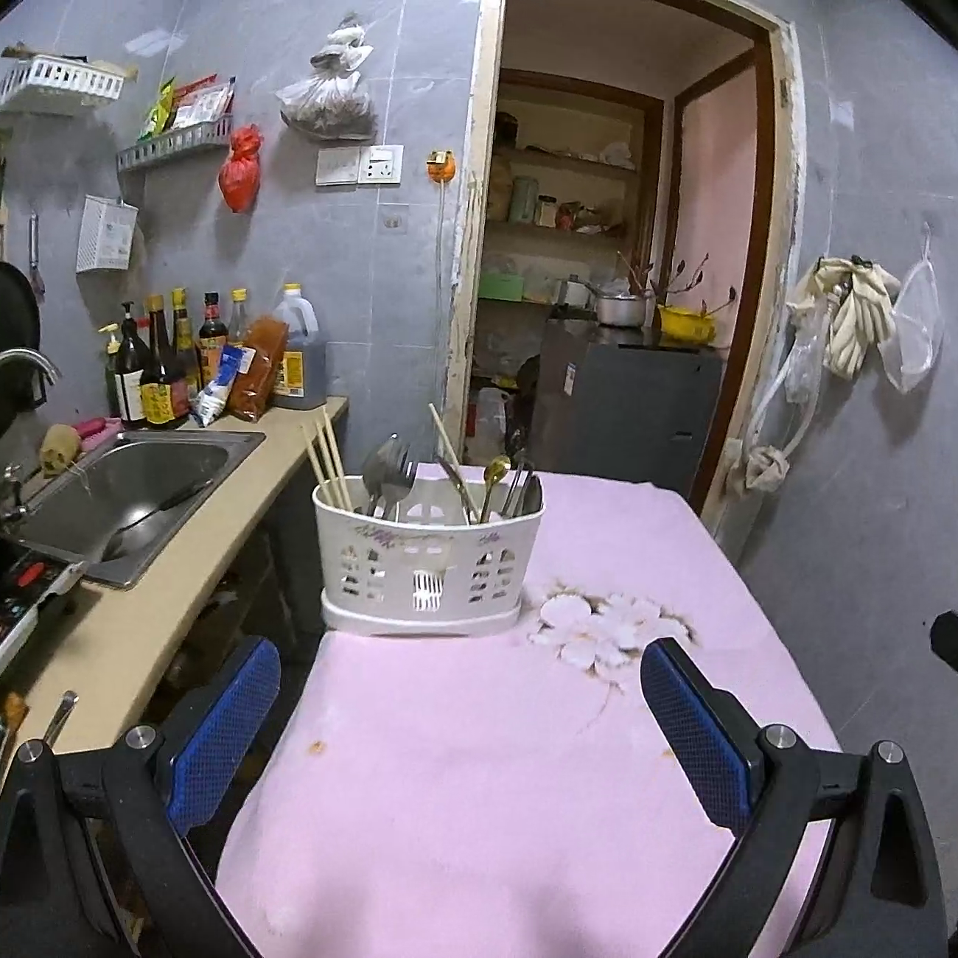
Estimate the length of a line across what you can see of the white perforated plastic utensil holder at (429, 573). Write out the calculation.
Actual size ≈ 17.4 cm
Edges: (321, 557), (529, 557)
Size in pixels = 529 − 321 = 208 px
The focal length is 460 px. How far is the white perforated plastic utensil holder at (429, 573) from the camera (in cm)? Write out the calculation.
Distance from the camera = focal length × actual size ÷ size in pixels = 460 × 17.4 ÷ 208 = 38.5 cm
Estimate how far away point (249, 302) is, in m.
0.823
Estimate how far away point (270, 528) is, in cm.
110.2
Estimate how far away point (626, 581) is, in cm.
49.8
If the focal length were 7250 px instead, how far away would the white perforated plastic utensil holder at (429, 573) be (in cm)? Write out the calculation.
Distance from the camera = focal length × actual size ÷ size in pixels = 7250 × 17.4 ÷ 208 = 606.5 cm
